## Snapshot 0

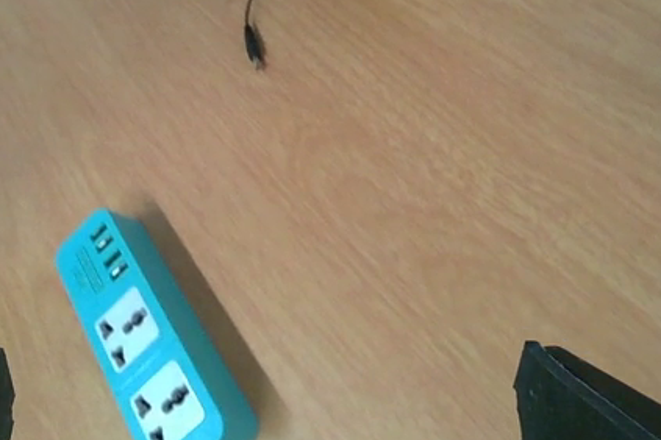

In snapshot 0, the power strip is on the left.
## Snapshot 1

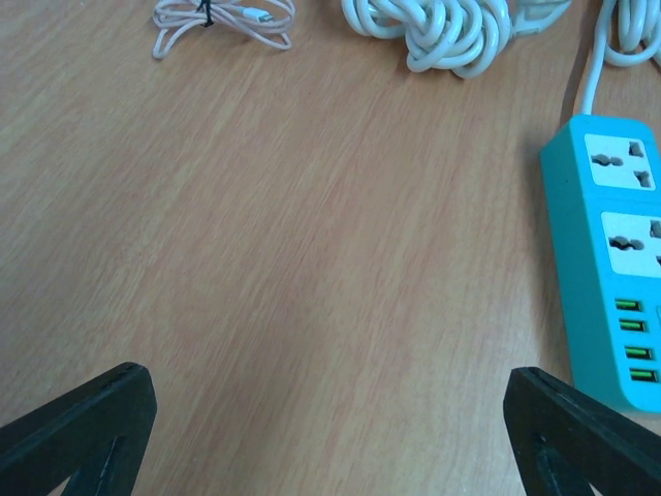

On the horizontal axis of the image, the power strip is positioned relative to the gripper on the right.
